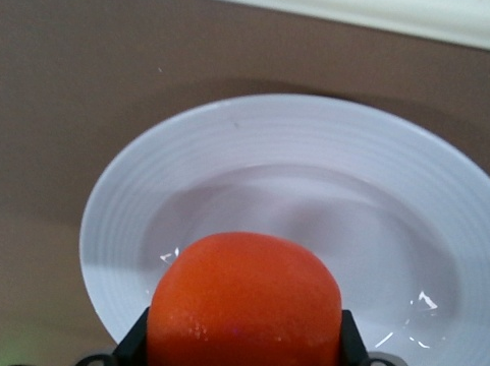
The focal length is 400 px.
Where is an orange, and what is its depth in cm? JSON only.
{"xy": [246, 307], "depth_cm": 12.8}
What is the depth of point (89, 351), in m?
0.294
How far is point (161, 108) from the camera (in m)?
0.188
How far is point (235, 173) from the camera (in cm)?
17.5
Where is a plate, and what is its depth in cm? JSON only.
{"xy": [423, 242], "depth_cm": 18.1}
